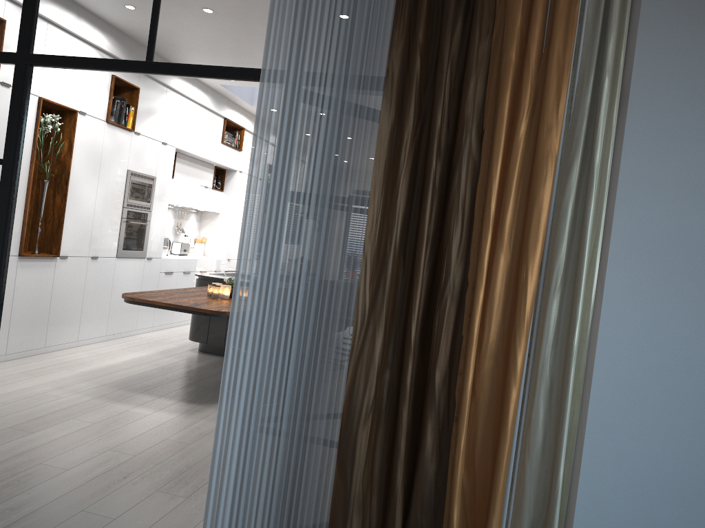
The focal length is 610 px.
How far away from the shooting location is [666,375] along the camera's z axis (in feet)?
6.95

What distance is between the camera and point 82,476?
330 centimetres

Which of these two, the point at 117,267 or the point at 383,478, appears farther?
the point at 117,267

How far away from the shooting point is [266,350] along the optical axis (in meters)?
2.41

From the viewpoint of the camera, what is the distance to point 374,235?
7.11ft

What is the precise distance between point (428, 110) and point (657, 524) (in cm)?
166

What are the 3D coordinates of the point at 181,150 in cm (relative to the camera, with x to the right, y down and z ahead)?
(-227, -129, 811)

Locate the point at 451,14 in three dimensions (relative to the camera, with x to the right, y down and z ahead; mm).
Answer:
(351, -832, 2167)

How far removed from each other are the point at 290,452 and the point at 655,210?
5.30ft

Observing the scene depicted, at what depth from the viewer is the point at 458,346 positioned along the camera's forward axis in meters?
2.18

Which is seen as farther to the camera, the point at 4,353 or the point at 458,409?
the point at 4,353

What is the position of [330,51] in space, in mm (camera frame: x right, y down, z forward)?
(-87, -770, 2385)

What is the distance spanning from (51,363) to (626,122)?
5.29m

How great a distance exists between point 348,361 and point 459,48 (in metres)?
1.23

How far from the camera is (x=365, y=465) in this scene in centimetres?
214

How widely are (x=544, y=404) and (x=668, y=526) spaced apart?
598 mm

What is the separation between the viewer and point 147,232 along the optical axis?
24.4 ft

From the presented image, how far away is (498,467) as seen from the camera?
2.07 m

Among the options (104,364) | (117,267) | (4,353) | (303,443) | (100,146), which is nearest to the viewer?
(303,443)

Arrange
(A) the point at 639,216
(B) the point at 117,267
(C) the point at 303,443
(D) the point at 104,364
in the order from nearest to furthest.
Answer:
(A) the point at 639,216, (C) the point at 303,443, (D) the point at 104,364, (B) the point at 117,267

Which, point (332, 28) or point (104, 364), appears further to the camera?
point (104, 364)

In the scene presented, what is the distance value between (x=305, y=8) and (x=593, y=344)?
5.56 ft

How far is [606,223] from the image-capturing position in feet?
7.48
